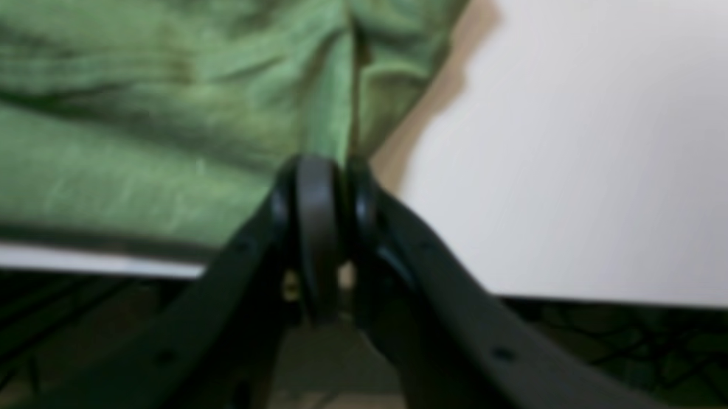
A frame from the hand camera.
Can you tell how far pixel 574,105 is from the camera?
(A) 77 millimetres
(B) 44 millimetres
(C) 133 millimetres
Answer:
(C) 133 millimetres
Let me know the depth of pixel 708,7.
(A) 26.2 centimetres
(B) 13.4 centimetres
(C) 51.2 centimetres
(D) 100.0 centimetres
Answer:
(B) 13.4 centimetres
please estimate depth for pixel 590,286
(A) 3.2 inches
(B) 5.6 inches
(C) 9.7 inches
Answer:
(B) 5.6 inches
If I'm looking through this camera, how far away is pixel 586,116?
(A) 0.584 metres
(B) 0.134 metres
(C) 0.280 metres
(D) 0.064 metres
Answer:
(B) 0.134 metres
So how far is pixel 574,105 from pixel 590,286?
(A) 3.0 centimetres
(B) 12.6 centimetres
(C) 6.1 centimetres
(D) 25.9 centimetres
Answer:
(C) 6.1 centimetres
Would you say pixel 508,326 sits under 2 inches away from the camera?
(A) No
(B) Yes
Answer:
(A) No
